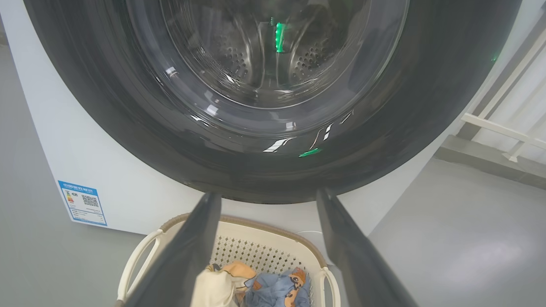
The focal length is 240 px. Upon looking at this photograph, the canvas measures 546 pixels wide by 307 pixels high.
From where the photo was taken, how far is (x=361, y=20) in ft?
0.94

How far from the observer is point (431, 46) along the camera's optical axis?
25.5 centimetres

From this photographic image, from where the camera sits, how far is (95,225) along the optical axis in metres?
0.48

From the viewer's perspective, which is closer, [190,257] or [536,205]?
[190,257]

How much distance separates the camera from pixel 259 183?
0.35 metres

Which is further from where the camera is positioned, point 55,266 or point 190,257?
point 55,266

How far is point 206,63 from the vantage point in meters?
0.33

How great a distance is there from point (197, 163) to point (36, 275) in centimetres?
37.2

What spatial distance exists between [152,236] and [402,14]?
0.43 m

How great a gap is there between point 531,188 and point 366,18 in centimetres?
177.8

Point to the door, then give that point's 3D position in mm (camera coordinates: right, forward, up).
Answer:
(275,78), at (4, 351, 105)

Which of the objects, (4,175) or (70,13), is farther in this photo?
(4,175)

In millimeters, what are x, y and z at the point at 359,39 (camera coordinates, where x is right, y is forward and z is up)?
(104, 296, 136)

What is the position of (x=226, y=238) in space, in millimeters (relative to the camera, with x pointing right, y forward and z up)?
(-89, 455, -164)

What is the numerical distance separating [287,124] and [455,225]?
2.865ft

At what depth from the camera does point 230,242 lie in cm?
45.9

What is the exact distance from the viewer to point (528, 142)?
1347 millimetres

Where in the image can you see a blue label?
[82, 203]

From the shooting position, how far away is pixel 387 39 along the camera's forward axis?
27.5 centimetres
